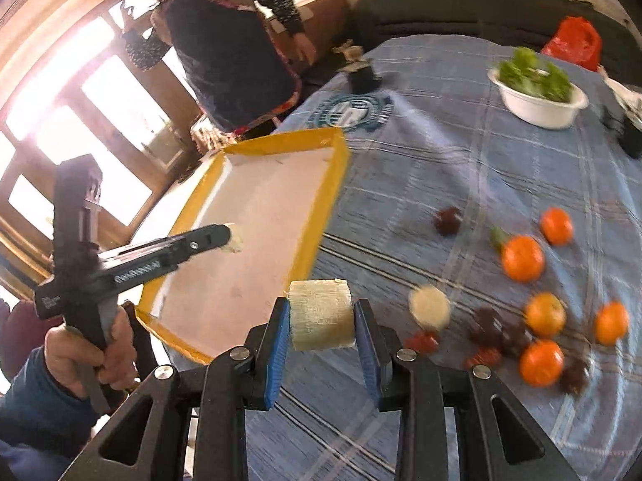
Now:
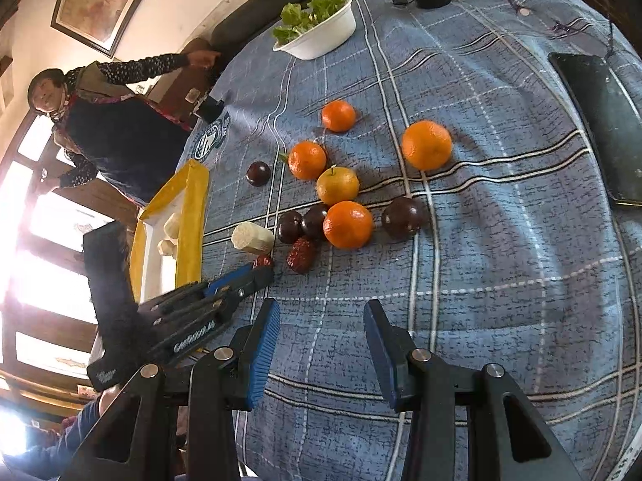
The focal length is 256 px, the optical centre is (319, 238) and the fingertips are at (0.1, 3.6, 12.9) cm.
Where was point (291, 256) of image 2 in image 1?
[476, 359]
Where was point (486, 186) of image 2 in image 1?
[618, 377]
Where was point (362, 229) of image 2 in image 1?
[554, 376]
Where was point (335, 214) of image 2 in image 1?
[549, 352]
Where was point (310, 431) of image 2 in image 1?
out of view
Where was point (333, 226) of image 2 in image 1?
[540, 363]
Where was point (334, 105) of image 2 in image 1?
[561, 214]
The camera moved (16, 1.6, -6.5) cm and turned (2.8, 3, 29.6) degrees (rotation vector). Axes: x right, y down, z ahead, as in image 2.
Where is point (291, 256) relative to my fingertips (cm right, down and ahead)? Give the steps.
Same point in image 1: (476, 359)
Lens distortion: too large to triangulate
Depth: about 20.8 cm
Right of the camera = (x - centre x) * depth / focal length = (291 - 319) * 20.8 / 256 = -2.3 cm
Down from the camera = (y - centre y) * depth / focal length = (256 - 238) * 20.8 / 256 = 1.5 cm
Offset = (right, down, depth) - fingertips = (-2.3, 1.5, 20.8) - (0.1, 3.6, 12.9) = (-2.4, -2.1, 7.9) cm
Between the fingers? no
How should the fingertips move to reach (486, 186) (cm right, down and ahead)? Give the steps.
Same point in image 1: (618, 377)
Lens distortion: too large to triangulate
Depth: about 14.0 cm
Right of the camera: about 11.1 cm
Down from the camera: about -3.5 cm
Offset = (right, down, depth) - fingertips = (11.1, -3.5, 14.0) - (0.1, 3.6, 12.9) = (11.0, -7.1, 1.1) cm
Between the fingers? no
